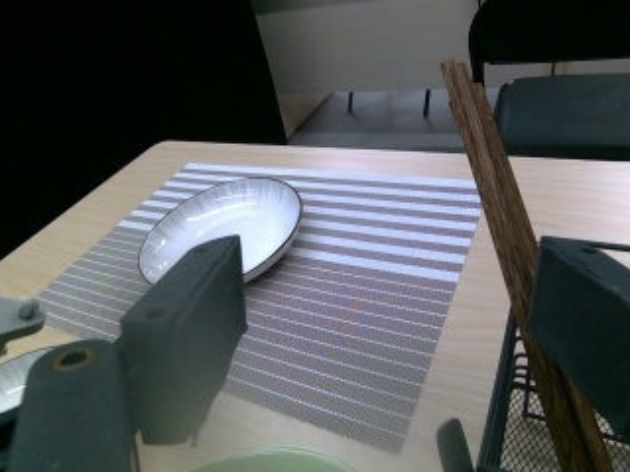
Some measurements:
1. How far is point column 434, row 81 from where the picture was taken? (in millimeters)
1570 mm
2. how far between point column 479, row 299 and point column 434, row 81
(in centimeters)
141.8 cm
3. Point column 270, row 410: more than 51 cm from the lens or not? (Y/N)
N
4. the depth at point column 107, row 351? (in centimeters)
6.7 cm
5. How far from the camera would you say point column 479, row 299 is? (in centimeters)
34.1 cm
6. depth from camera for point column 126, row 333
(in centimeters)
7.0 cm
